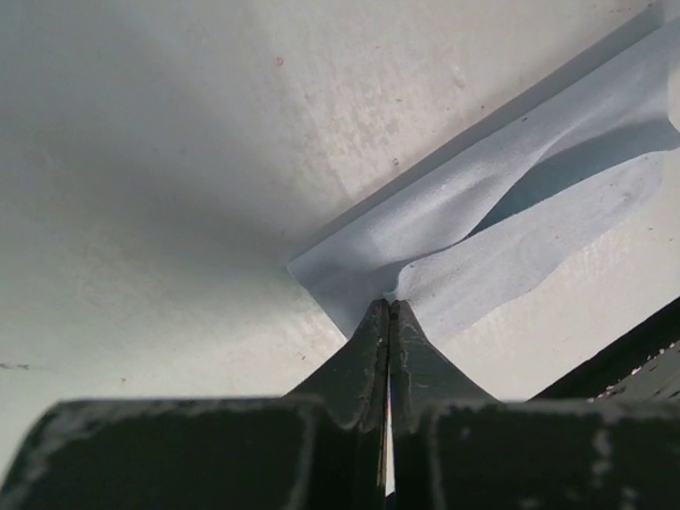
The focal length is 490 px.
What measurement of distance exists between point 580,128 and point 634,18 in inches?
1.33

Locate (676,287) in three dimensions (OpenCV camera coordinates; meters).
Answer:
(0.173, 0.017, 0.232)

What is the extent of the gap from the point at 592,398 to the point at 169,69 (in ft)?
0.87

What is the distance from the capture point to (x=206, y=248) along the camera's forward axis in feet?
0.41

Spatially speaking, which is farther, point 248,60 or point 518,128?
point 518,128

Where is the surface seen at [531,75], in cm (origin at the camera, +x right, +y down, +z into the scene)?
(5.4, -5.0, 13.1)

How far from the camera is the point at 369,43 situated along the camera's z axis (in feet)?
0.36

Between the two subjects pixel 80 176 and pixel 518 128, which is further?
pixel 518 128

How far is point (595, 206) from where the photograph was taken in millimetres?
170

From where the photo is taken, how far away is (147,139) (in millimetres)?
107

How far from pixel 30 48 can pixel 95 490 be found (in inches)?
3.47

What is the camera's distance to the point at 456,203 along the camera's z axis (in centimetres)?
14.2

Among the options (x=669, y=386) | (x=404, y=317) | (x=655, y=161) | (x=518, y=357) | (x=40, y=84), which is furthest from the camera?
(x=669, y=386)

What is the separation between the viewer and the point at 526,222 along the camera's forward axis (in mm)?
160

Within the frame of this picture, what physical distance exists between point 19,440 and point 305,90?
119 millimetres

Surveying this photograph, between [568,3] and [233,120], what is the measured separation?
9.3 cm

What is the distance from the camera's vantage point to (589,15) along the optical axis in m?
0.13

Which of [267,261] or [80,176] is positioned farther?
[267,261]

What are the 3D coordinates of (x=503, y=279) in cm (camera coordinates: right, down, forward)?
(6.0, 0.9, 17.3)

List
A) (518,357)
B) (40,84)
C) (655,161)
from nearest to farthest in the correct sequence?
(40,84) → (655,161) → (518,357)

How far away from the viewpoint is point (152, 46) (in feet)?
0.32

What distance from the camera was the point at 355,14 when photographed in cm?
10.7

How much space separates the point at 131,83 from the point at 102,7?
1.4cm
